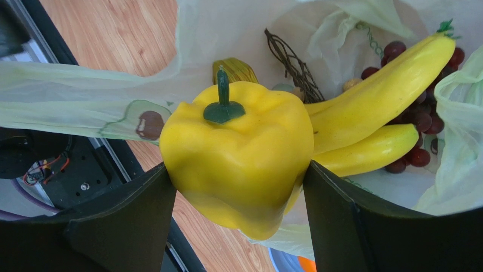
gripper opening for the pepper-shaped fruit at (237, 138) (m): 0.071
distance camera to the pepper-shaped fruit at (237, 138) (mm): 101
